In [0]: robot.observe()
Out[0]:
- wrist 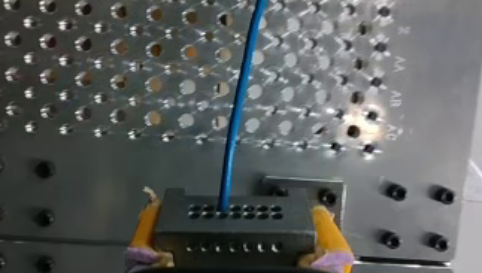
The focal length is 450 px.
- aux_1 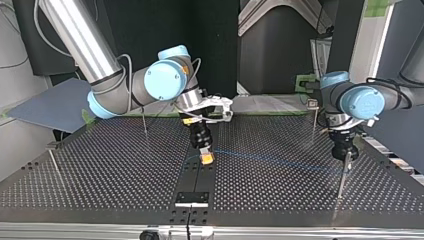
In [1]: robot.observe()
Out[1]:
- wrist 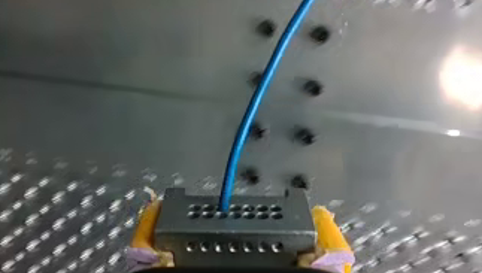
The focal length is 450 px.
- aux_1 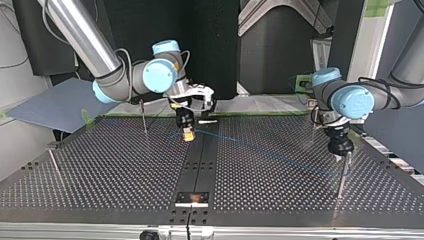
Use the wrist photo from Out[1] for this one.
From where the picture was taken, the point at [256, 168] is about twenty-eight centimetres away.
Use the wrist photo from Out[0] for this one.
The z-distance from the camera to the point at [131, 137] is twenty-seven centimetres.
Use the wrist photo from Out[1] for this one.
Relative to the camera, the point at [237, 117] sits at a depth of twenty-seven centimetres.
